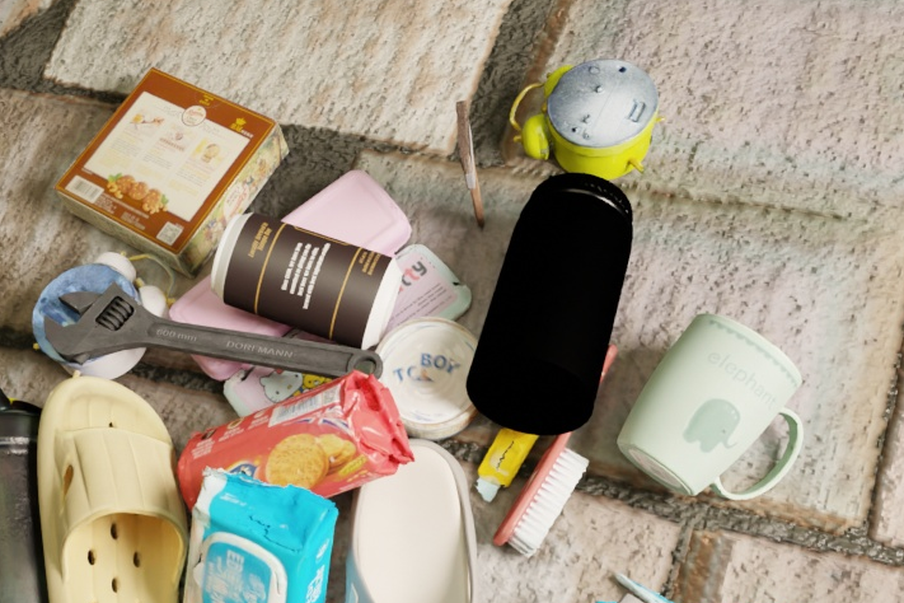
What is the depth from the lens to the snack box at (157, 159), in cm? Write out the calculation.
Opposite edges: (225, 99), (120, 238)
Real size across the view ≈ 14.8 cm
Size in pixels = √((225 − 120)² + (238 − 99)²) = 174 px
Focal length ≈ 1170 px
Depth = focal length × real size ÷ size in pixels = 1170 × 14.8 ÷ 174 = 99.5 cm
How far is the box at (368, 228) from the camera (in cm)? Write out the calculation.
Opposite edges: (203, 370), (407, 216)
Real size across the view ≈ 19.9 cm
Size in pixels = √((407 − 203)² + (370 − 216)²) = 256 px
Depth = focal length × real size ÷ size in pixels = 1170 × 19.9 ÷ 256 = 90.9 cm
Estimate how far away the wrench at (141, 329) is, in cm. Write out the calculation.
Opposite edges: (44, 335), (373, 352)
Real size across the view ≈ 24.5 cm
Size in pixels = √((373 − 44)² + (352 − 335)²) = 329 px
Depth = focal length × real size ÷ size in pixels = 1170 × 24.5 ÷ 329 = 87.1 cm
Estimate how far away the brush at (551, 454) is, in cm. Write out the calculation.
Opposite edges: (616, 348), (500, 546)
Real size across the view ≈ 16.1 cm
Size in pixels = √((616 − 500)² + (546 − 348)²) = 229 px
Depth = focal length × real size ÷ size in pixels = 1170 × 16.1 ÷ 229 = 82.3 cm
